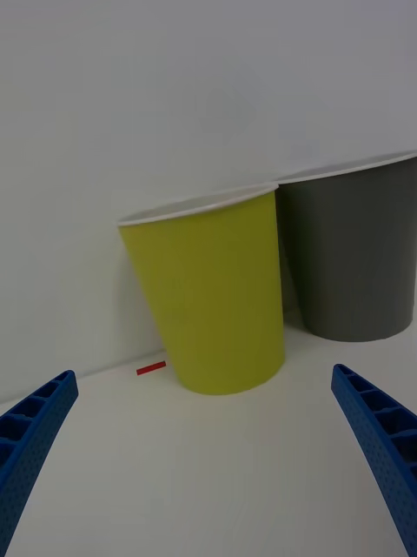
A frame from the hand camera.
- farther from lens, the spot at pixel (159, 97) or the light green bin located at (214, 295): The spot at pixel (159, 97)
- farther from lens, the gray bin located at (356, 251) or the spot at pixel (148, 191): The spot at pixel (148, 191)
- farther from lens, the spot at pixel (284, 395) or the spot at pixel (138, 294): The spot at pixel (138, 294)
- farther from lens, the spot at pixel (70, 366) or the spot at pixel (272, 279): The spot at pixel (70, 366)
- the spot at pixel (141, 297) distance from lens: 21.2 inches
